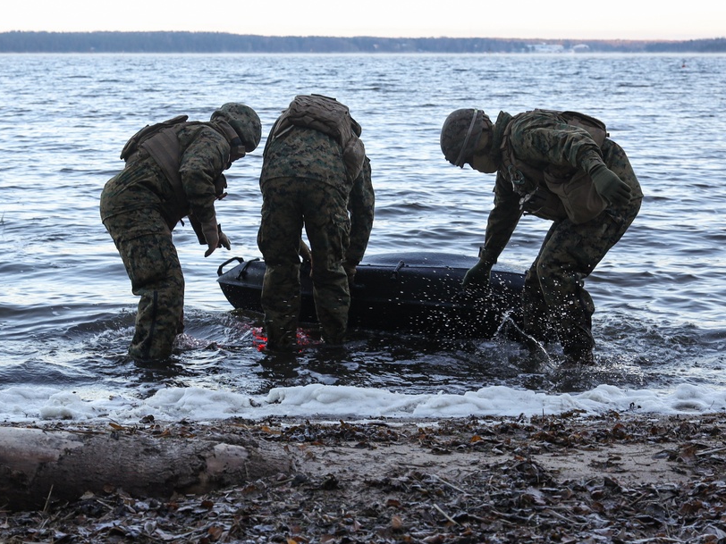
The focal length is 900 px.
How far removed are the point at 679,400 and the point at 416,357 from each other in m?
2.10

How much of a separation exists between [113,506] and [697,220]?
11250 mm

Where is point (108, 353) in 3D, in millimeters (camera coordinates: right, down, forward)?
(-2028, 649, 7196)

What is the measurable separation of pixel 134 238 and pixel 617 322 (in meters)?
4.27

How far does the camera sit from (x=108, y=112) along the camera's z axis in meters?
30.7

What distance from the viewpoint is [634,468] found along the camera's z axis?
3980 millimetres

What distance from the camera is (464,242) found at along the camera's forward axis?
11550 mm

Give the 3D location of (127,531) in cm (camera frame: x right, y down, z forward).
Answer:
(-86, 95, 329)

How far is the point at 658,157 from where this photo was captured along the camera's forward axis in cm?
2002

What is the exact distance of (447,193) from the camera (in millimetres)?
15457

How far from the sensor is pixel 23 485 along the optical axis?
355 centimetres

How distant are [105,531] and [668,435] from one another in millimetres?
2898

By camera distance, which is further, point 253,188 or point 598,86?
point 598,86

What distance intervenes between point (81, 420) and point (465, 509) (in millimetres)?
2867

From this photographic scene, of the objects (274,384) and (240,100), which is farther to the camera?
(240,100)

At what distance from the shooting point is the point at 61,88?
4589cm

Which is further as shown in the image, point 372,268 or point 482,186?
point 482,186

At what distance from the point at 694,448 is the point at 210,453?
2.26 meters

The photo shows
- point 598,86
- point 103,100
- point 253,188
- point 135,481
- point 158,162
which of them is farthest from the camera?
point 598,86

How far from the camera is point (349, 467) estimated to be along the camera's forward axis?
399 cm

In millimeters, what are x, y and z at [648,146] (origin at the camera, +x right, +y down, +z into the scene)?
(7160, -3161, 22291)

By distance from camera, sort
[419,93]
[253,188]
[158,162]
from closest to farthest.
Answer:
[158,162], [253,188], [419,93]

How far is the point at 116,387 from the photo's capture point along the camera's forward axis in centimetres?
632
